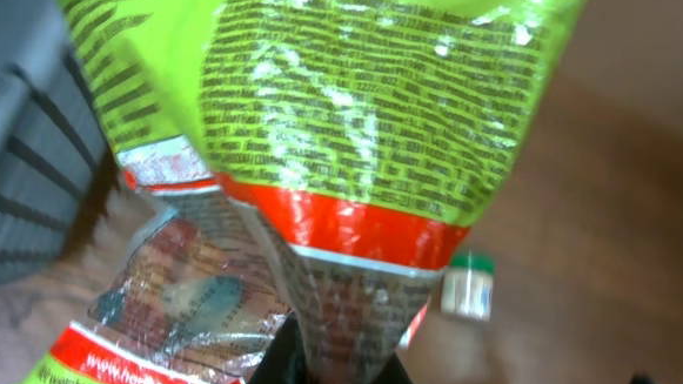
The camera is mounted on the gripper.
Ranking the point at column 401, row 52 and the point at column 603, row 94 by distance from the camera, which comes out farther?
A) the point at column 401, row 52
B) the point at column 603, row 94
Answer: B) the point at column 603, row 94
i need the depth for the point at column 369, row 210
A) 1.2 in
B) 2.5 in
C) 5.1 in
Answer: B) 2.5 in
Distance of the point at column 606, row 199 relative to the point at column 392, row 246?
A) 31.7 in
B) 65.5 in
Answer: A) 31.7 in
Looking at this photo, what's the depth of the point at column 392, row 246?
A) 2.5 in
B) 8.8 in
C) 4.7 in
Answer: A) 2.5 in
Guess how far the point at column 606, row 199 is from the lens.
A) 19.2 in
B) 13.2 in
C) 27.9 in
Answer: C) 27.9 in
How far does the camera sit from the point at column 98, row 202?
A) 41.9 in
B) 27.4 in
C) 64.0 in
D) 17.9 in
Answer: D) 17.9 in
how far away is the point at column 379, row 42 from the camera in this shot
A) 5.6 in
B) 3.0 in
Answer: B) 3.0 in
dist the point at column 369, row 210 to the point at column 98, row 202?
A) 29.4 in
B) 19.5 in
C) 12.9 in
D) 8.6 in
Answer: B) 19.5 in
